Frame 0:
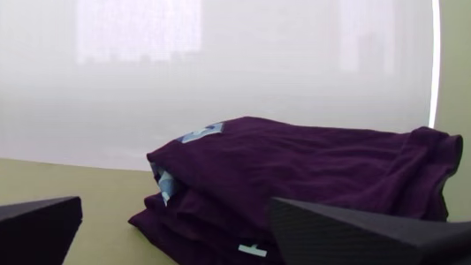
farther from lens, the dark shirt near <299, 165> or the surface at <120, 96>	surface at <120, 96>
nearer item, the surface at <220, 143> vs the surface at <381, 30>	surface at <220, 143>
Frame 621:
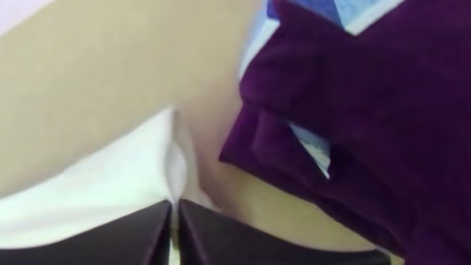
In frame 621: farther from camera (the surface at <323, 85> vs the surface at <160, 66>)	surface at <160, 66>
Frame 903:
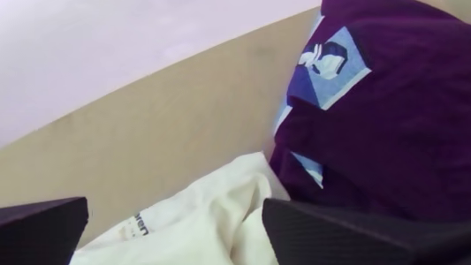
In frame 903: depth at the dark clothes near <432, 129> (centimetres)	18.3
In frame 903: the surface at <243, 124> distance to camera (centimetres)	35.2
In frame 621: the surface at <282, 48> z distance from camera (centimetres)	9.8
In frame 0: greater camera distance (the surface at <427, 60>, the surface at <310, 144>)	surface at <427, 60>
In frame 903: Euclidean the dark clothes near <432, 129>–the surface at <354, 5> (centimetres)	12.0
